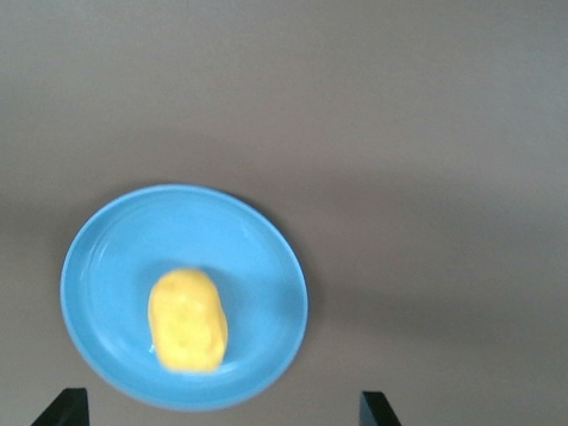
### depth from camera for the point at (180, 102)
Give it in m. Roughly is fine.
0.34 m

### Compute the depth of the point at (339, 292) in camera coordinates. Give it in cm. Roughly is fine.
39 cm

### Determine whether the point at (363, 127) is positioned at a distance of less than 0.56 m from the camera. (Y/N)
Y

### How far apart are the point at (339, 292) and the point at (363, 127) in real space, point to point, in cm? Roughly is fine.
13 cm

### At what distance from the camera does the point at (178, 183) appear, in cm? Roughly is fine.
36 cm

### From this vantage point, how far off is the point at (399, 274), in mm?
383 mm

